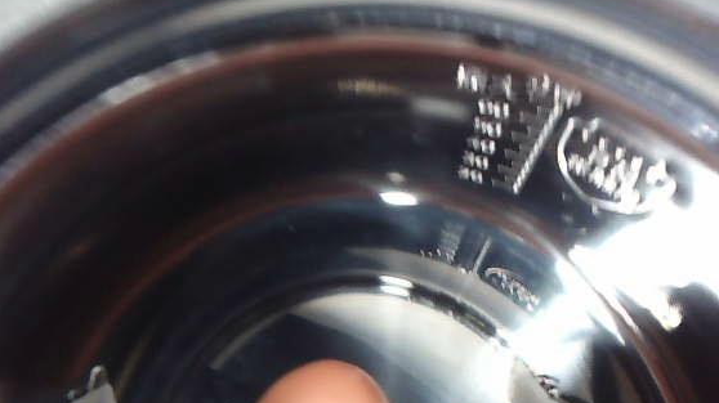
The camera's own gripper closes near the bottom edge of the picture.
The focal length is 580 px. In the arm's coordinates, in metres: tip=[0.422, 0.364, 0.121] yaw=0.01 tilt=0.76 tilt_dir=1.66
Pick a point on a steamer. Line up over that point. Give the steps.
Steamer: at (450, 223)
Where the gripper would land: (318, 391)
Offset right in the picture ~ 0.038 m
Offset up in the picture ~ 0.051 m
Picture right, in the arm's axes = (cos(yaw), sin(yaw)) = (cos(0.01), sin(0.01)) = (1.000, 0.010)
Picture up, in the arm's axes = (-sin(yaw), cos(yaw)) = (-0.010, 1.000)
Move = offset right * picture right + offset up * picture up = 0.038 * (1.000, 0.010) + 0.051 * (-0.010, 1.000) = (0.037, 0.051) m
Goal = tip + move = (0.422, 0.364) + (0.037, 0.051) = (0.459, 0.415) m
Length of the move = sqrt(0.037**2 + 0.051**2) = 0.063 m
Already lined up (within 0.02 m)? 0.063 >= 0.02, so no
